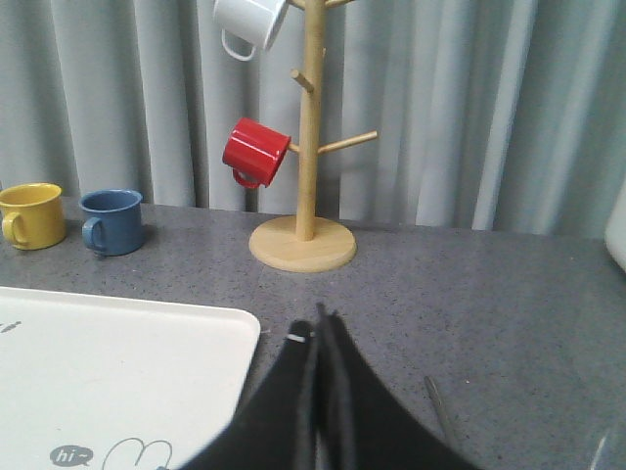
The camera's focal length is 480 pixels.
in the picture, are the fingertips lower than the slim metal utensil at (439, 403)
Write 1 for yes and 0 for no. 0
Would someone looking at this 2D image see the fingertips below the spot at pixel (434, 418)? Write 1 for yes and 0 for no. 0
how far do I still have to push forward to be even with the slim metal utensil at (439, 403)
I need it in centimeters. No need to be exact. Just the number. 24
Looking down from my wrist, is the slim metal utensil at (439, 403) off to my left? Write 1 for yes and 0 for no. 0
